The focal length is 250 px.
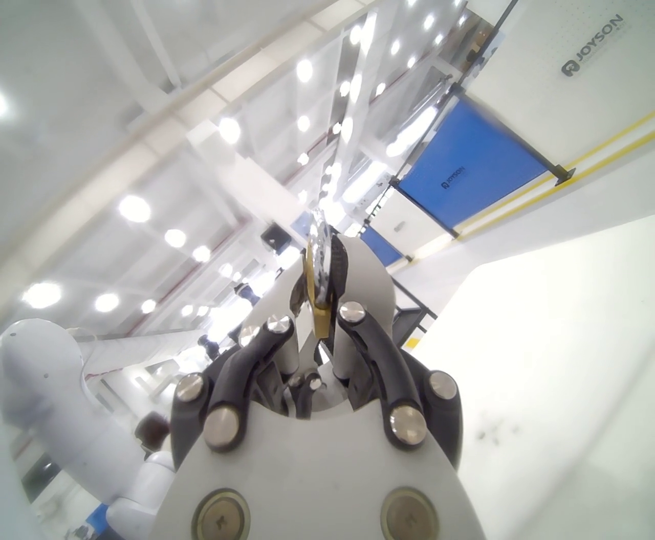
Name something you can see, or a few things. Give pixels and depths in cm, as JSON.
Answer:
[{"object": "key", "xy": [320, 314], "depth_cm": 12.9}]

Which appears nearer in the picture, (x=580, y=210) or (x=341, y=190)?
(x=580, y=210)

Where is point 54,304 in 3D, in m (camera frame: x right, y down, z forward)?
(-3.281, 0.537, 2.835)

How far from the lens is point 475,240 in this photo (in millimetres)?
2522

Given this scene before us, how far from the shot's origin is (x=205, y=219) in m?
4.06

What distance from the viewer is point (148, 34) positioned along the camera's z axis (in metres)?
1.80

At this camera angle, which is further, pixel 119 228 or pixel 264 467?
pixel 119 228

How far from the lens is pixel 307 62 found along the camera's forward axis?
3.23 m

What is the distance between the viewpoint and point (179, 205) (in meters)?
3.41

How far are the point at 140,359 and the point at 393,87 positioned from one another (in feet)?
23.30

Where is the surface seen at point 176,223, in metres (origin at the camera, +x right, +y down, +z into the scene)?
(-2.146, -0.545, 3.625)

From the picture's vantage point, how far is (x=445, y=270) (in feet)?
8.74

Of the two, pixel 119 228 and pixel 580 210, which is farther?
pixel 119 228

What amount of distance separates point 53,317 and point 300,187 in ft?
14.33

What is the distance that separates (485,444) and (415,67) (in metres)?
6.11

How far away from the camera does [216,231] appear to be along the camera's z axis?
4.49 meters

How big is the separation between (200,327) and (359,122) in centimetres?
577.1

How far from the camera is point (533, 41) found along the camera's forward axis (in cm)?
137.2
